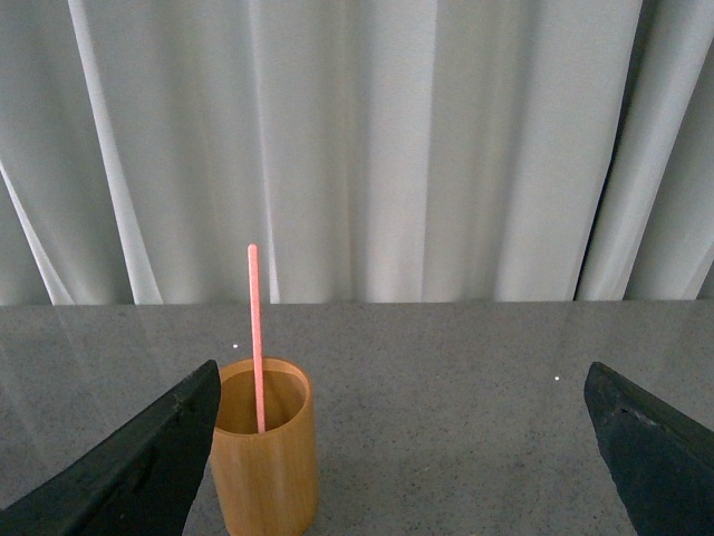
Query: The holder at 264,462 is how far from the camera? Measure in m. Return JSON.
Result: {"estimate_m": 0.294}
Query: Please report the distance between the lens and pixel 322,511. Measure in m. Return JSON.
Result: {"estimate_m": 0.372}
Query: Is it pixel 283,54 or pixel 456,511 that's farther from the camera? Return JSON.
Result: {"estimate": "pixel 283,54"}
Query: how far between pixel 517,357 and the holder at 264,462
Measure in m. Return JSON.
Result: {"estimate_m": 0.359}
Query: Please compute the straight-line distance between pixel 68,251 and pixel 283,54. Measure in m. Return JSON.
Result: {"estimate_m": 0.399}
